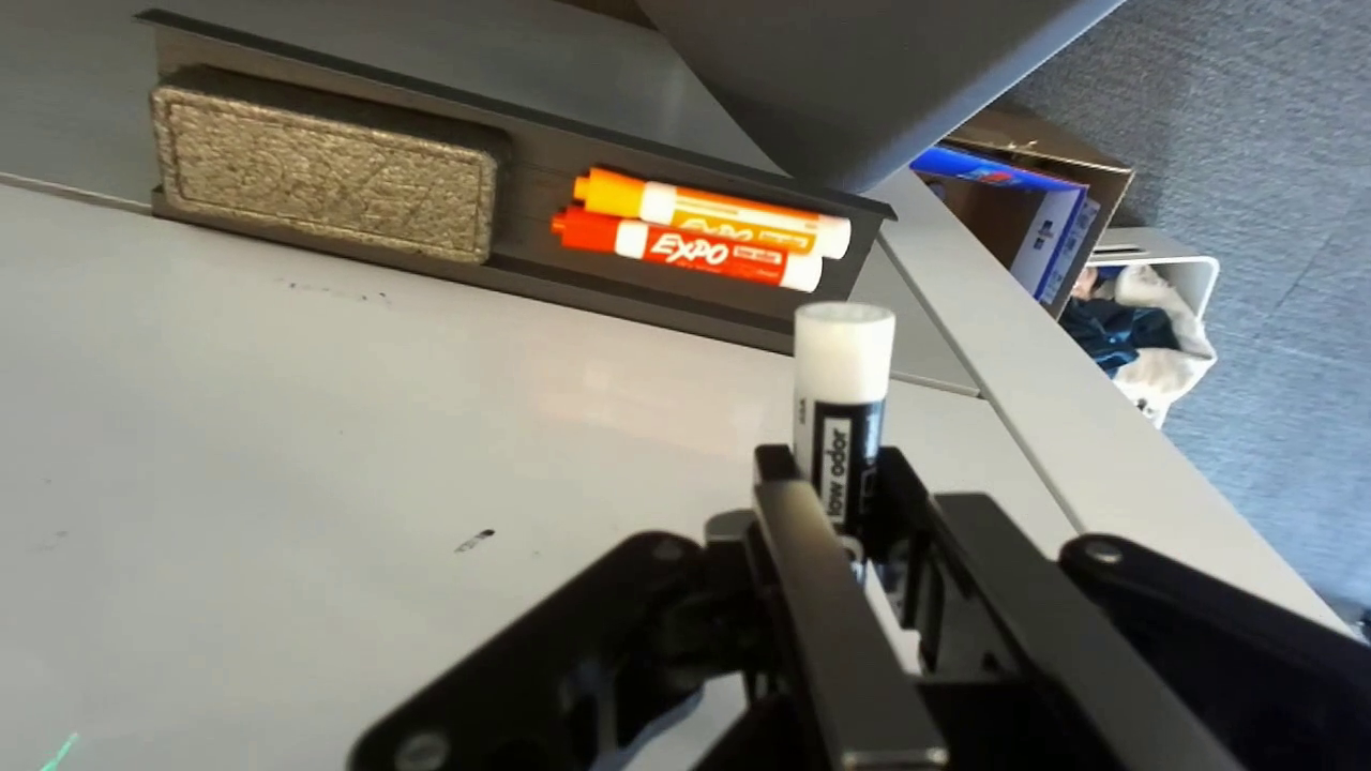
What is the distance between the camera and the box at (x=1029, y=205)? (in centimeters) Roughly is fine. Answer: 112cm or so.
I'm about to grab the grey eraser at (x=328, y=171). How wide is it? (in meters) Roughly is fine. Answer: Close to 0.06m.
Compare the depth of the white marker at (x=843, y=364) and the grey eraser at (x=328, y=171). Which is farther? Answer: The farther one is the grey eraser.
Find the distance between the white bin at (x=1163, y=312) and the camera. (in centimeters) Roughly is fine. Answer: 131cm from the camera.
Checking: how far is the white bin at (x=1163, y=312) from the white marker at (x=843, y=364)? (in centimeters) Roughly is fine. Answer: Looks like 140cm.
